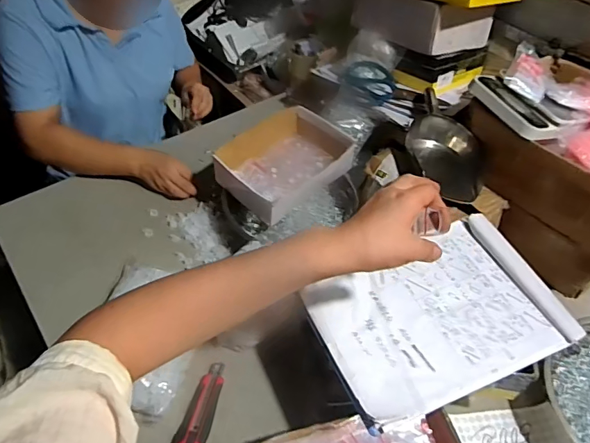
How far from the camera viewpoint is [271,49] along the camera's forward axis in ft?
4.078

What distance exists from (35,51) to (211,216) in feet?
1.586

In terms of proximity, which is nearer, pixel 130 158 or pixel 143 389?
pixel 143 389

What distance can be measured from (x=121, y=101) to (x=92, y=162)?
0.900 feet

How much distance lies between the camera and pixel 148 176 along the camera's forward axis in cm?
88.0

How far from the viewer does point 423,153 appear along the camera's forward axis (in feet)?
2.651

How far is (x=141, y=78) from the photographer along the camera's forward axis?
105.1 cm

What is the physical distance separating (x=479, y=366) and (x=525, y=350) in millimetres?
65

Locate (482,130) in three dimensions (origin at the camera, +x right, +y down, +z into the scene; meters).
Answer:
(0.312, -0.152, 0.755)

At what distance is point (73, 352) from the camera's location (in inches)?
13.04

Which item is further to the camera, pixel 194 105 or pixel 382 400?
pixel 194 105

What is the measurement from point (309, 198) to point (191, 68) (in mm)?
613

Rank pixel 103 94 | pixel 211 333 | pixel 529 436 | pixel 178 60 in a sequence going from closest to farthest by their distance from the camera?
pixel 211 333, pixel 529 436, pixel 103 94, pixel 178 60

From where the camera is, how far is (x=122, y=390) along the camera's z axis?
32.7cm

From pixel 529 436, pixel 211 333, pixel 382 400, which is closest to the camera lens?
pixel 211 333

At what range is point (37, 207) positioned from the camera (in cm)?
78.5

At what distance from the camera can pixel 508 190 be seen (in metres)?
0.758

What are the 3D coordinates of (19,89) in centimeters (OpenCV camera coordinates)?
(-54.8, -26.1, 88.3)

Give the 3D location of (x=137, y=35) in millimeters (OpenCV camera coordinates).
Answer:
(-354, -416, 1006)

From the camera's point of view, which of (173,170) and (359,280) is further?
(173,170)

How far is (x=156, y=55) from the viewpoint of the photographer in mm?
1055

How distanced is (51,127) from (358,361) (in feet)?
2.346

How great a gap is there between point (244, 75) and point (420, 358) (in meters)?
0.990
